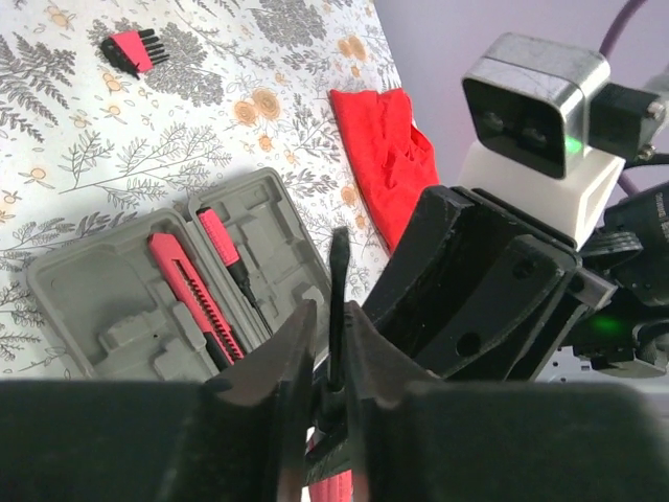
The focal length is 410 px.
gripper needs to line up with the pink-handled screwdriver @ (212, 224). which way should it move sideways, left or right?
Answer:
left
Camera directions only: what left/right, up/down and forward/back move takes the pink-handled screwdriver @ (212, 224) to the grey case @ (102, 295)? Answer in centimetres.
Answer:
left by 6.4 centimeters, down by 5.8 centimeters and back by 6.1 centimeters
